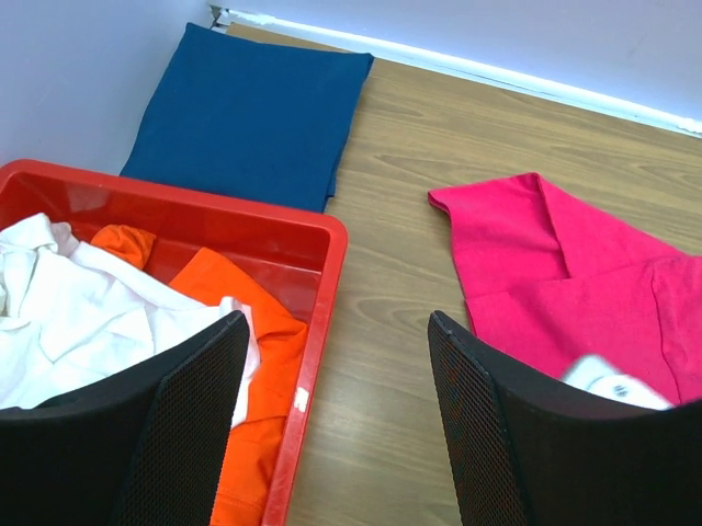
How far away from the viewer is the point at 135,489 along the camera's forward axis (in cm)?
7.5

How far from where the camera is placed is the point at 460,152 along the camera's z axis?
468 millimetres

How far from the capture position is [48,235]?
34.9 cm

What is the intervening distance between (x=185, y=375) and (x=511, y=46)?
1.763 ft

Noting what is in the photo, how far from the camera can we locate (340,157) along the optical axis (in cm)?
43.8

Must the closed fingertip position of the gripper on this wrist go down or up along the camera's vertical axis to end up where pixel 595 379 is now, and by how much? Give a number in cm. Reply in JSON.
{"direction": "down", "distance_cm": 3.2}

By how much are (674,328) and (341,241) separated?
31.6 centimetres

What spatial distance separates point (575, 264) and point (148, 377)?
1.345 ft

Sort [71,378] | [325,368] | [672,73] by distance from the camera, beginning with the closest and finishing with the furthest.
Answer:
[71,378] < [325,368] < [672,73]

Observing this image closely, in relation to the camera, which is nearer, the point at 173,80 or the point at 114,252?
the point at 114,252

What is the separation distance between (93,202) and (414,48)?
0.405m

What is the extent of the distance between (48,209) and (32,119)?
7.6 cm

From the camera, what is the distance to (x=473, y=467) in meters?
0.096

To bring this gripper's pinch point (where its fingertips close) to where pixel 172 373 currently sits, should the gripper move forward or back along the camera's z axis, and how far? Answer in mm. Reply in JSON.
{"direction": "back", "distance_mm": 57}

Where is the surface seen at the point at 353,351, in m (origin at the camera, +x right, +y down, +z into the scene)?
(0.000, 0.073, 0.377)

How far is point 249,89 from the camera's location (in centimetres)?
45.3

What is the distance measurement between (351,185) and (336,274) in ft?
0.505

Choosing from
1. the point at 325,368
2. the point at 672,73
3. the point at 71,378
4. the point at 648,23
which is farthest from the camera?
the point at 672,73

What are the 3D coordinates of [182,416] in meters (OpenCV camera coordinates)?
(-0.038, 0.033, 0.094)

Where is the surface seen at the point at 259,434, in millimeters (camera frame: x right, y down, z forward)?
(-72, 127, 326)

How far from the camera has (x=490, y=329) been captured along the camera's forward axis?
0.384 metres

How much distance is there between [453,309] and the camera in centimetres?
39.5

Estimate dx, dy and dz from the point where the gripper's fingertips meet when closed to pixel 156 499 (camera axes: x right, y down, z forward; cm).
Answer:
(-3.2, 2.6, -6.7)

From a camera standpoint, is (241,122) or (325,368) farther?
(241,122)

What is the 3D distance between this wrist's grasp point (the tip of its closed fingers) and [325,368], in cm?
23.1

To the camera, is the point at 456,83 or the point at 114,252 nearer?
the point at 114,252

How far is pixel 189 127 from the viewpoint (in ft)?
1.412
